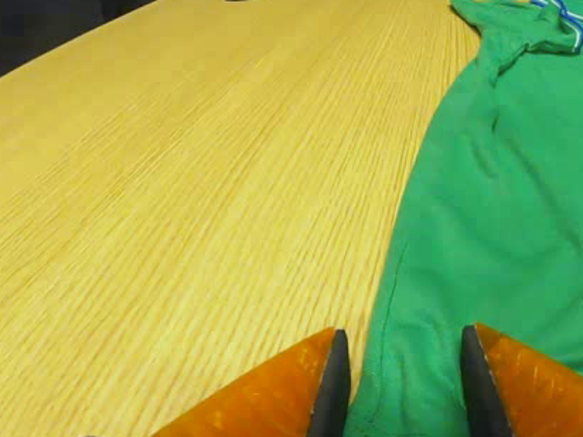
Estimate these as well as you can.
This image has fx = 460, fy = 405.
**Tell me which of the light wood-grain counter located at (120, 195) and the surface at (208, 300) is more distant from the lens. Reply in plain English.**
Measured from the camera, the farther of the light wood-grain counter located at (120, 195) and the surface at (208, 300) is the light wood-grain counter located at (120, 195).

**For the surface at (94, 198) and the surface at (220, 415), which is farther from the camera? Reply in plain English.**
Looking at the surface at (94, 198) and the surface at (220, 415), the one further back is the surface at (94, 198).

**From where this photo was taken, how far away is the surface at (566, 112)? Reply in plain English.**
Along the camera's viewing axis, the surface at (566, 112) is 22.6 centimetres out.

**Distance from camera: which is greater, the surface at (418, 170) or the surface at (37, 136)? Reply in plain English.**
Of the surface at (418, 170) and the surface at (37, 136), the one with the larger depth is the surface at (37, 136).

**How far into the scene is the surface at (204, 208), counting from the camera? Reply in plain English.**
The image puts the surface at (204, 208) at a depth of 21.5 centimetres.

**Quick check: how far is the light wood-grain counter located at (120, 195) from the surface at (220, 415)? Reply in plain English.**
A straight line from the light wood-grain counter located at (120, 195) to the surface at (220, 415) would be 16.6 centimetres long.

